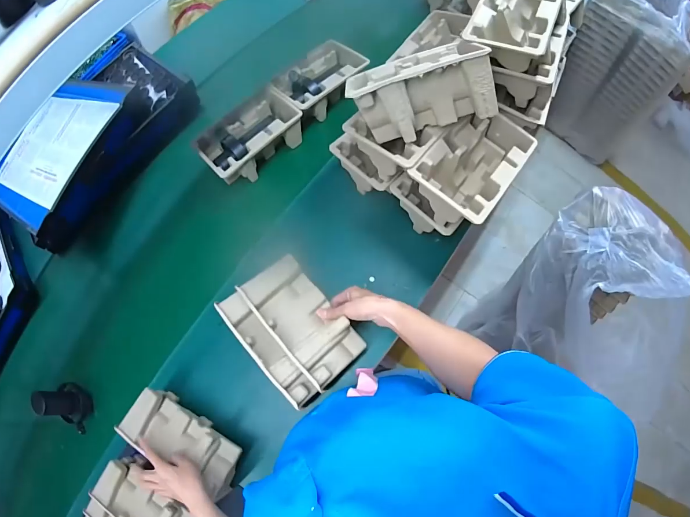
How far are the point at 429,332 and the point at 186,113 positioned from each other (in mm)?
830

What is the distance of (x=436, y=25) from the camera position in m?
0.696

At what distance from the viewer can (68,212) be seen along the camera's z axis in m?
0.670

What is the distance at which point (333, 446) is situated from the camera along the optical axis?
0.846 ft

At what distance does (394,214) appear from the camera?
741 millimetres

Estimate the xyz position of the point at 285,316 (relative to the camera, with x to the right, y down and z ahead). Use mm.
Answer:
(-98, 96, 581)

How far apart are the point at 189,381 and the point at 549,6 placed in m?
0.971

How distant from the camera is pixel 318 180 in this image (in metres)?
0.794

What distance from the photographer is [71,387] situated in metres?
0.612

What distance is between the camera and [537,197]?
156.8cm

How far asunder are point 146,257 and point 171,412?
0.393m

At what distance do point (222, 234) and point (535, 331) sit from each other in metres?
0.796

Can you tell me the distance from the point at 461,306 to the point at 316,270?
84.1 centimetres

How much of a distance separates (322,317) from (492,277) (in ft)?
3.546

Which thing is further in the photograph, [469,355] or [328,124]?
[328,124]

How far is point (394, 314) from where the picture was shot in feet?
1.698

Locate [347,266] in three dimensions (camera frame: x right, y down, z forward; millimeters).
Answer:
(5, 17, 748)

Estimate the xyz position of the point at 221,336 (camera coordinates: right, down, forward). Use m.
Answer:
(-0.258, 0.164, 0.700)

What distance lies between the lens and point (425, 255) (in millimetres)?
713
